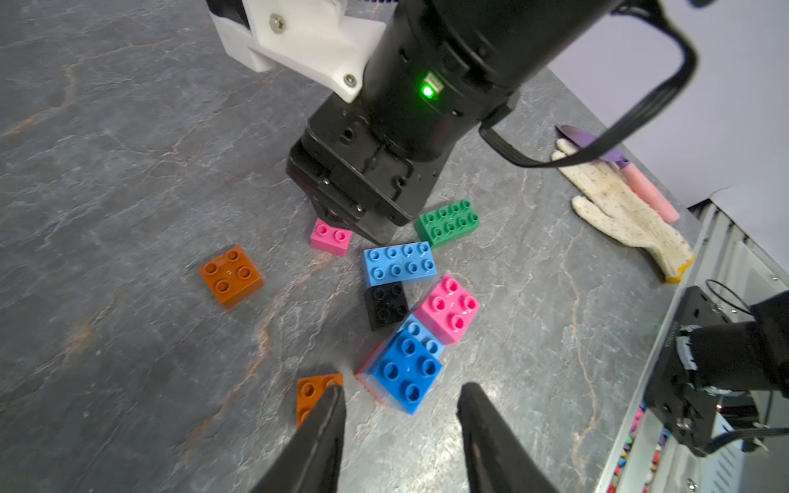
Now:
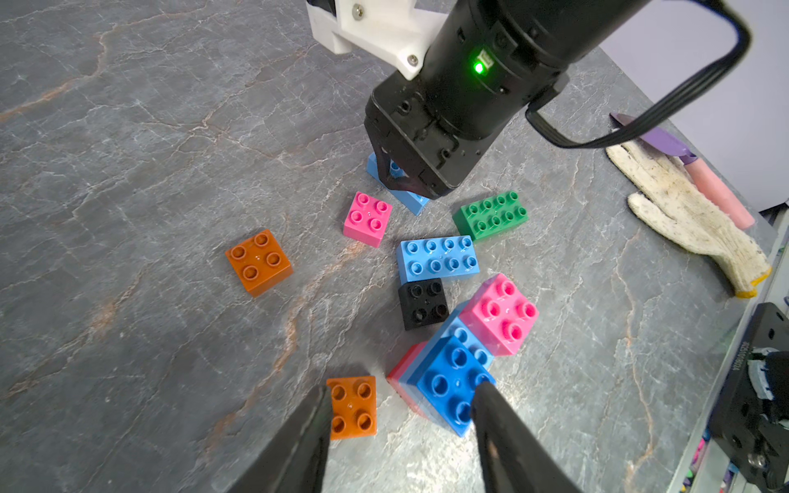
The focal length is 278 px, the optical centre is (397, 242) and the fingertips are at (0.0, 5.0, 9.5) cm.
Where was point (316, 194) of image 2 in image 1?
[284, 210]
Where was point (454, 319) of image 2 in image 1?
[409, 316]
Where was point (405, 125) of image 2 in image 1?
[351, 156]
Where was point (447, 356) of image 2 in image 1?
[398, 346]
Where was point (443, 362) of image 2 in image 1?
[395, 352]
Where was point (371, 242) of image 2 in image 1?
[337, 252]
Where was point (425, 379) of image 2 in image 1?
[380, 368]
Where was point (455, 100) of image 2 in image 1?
[403, 124]
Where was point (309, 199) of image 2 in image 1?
[278, 215]
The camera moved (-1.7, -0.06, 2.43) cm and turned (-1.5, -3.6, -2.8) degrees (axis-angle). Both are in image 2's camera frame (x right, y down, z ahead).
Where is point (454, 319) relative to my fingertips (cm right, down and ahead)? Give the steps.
Match in image 1: (409, 316)
Lens distortion: small
Without the rotation = (409, 316) rotated by (1.5, 3.6, 2.8) degrees = (423, 309)
Shift in x = 423 - 454 = -31 px
Pixels from centre = 423 - 397 = 26 px
Depth = (focal length * move right - pixels from centre * move ahead) / shift = (278 * (-1.7) - 26 * 2.43) / (-31) = (-472.6 - 63.18) / (-31) = -535.78 / (-31) = 17.3 cm
Right of the camera ~ 3.5 cm
Down from the camera ~ 4.5 cm
From the fingertips = (right, down, depth) - fingertips = (3.5, 4.5, 17.3) - (0.0, 5.0, 9.5) = (3.5, -0.5, 7.8) cm
Would closing now pinch that exact spot? no
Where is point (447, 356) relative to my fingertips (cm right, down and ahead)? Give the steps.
Match in image 1: (398, 346)
Lens distortion: small
Without the rotation = (398, 346) rotated by (1.5, 3.6, 2.8) degrees = (411, 338)
Shift in x = 411 - 447 = -36 px
Pixels from centre = 411 - 397 = 14 px
Depth = (focal length * move right - pixels from centre * move ahead) / shift = (278 * (-1.7) - 14 * 2.43) / (-36) = (-472.6 - 34.02) / (-36) = -506.62 / (-36) = 14.1 cm
Right of the camera ~ 2.5 cm
Down from the camera ~ 5.4 cm
From the fingertips = (right, down, depth) - fingertips = (2.5, 5.4, 14.1) - (0.0, 5.0, 9.5) = (2.5, 0.4, 4.6) cm
Would closing now pinch that exact spot? no
